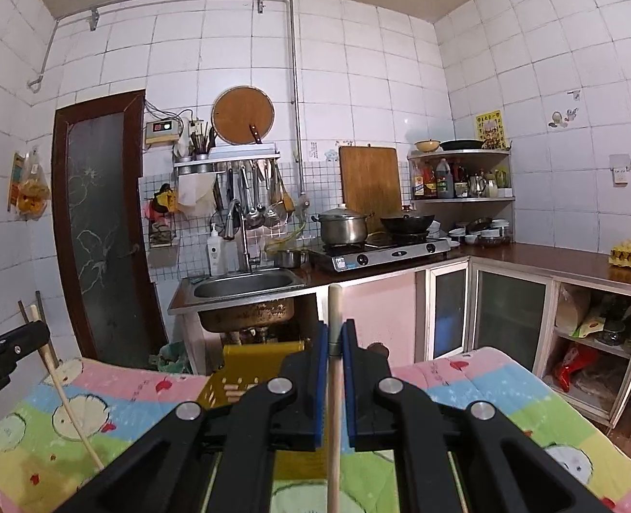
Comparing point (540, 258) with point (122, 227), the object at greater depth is point (122, 227).
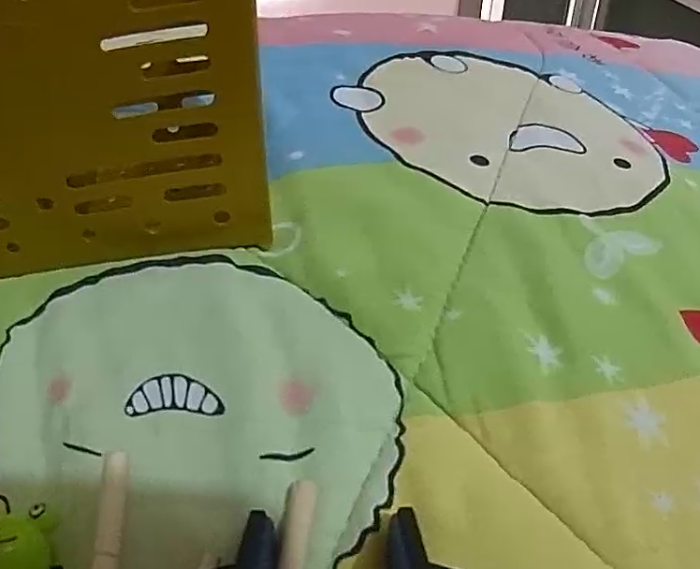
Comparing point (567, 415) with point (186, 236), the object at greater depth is point (186, 236).
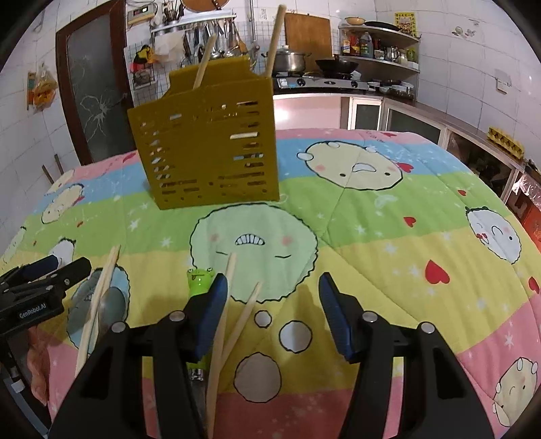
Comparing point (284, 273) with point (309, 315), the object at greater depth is point (284, 273).
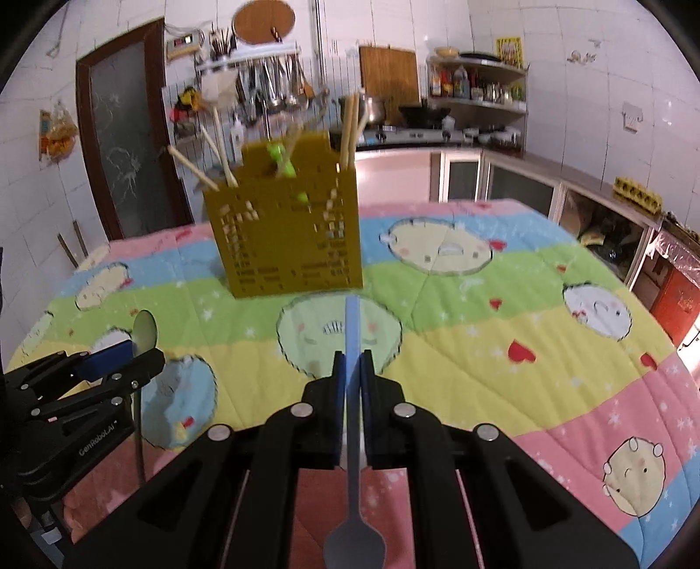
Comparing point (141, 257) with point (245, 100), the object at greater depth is point (245, 100).
